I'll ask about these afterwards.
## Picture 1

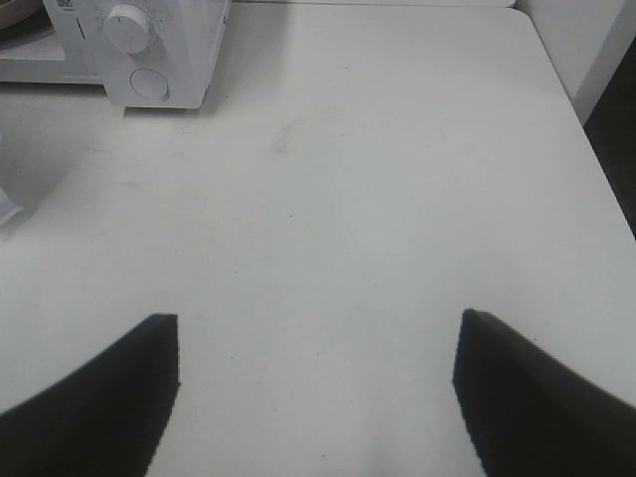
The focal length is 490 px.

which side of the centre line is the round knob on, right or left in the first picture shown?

left

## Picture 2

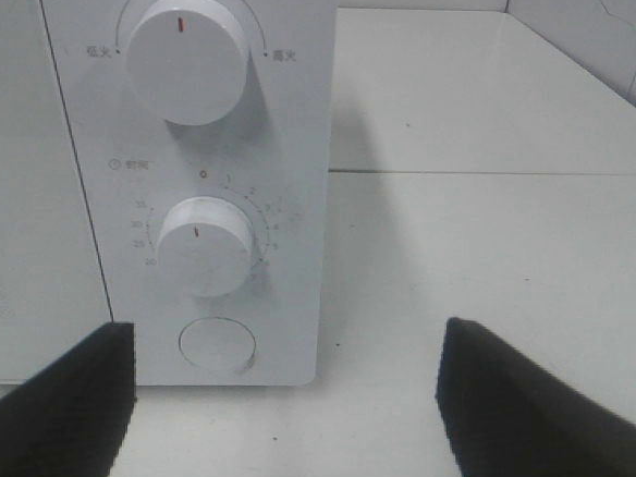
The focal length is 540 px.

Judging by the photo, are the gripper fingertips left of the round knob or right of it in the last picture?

right

